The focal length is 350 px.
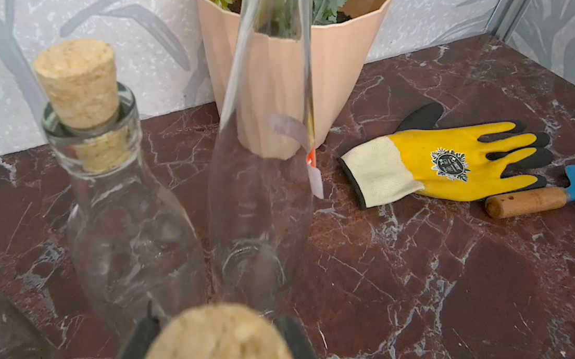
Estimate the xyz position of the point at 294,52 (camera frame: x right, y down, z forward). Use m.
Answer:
(0.002, -0.055, 0.159)

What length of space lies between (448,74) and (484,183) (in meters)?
0.23

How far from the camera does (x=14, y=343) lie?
196mm

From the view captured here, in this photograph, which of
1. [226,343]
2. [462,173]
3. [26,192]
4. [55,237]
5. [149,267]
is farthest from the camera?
[462,173]

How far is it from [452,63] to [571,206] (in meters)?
0.27

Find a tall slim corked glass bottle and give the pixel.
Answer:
(263, 151)

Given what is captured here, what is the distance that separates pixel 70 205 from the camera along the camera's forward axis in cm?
36.6

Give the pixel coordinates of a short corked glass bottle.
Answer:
[122,227]

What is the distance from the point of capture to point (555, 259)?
418 mm

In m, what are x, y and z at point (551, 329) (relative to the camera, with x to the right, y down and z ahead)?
(0.222, 0.118, 0.371)

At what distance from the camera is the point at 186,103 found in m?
0.51

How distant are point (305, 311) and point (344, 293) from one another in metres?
0.04

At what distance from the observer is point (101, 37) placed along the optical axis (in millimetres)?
385

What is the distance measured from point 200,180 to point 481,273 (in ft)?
0.98

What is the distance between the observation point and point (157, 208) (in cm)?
14.1

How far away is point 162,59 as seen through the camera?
0.45 meters

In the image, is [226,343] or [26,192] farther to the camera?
[26,192]

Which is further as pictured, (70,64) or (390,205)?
(390,205)

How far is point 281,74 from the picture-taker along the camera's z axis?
0.16 m
